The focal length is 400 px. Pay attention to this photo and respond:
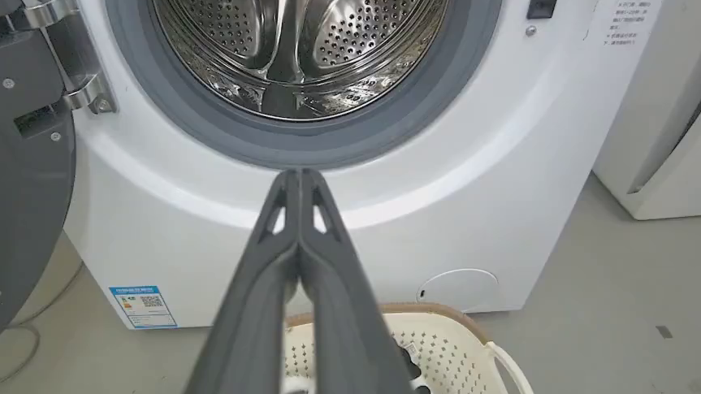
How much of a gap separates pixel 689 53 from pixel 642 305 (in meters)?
0.407

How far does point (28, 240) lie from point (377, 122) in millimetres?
358

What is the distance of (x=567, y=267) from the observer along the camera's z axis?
2.474ft

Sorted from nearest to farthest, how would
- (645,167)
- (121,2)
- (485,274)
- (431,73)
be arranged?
(121,2) < (431,73) < (485,274) < (645,167)

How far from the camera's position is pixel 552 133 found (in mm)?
420

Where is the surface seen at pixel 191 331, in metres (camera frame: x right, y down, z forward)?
(-0.260, 0.220, 0.642)

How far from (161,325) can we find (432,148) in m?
0.485

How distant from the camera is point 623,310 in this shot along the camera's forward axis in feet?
2.268

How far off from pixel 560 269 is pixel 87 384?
0.799 meters

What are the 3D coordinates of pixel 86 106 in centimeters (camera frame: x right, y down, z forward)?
(-26.2, -8.8, 35.9)

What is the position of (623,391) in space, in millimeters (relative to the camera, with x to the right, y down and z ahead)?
(374, 268, 598)

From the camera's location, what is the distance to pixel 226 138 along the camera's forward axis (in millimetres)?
411

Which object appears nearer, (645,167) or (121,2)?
(121,2)

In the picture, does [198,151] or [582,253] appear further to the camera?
[582,253]

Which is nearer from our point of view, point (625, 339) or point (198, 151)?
point (198, 151)

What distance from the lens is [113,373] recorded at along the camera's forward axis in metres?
0.592

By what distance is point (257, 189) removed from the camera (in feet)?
1.506

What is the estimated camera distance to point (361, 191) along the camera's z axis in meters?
0.475

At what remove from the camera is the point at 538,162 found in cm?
44.5

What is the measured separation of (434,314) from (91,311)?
576mm

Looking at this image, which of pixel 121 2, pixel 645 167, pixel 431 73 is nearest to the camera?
pixel 121 2

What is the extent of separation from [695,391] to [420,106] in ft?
1.892

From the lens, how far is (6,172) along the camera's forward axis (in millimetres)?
291
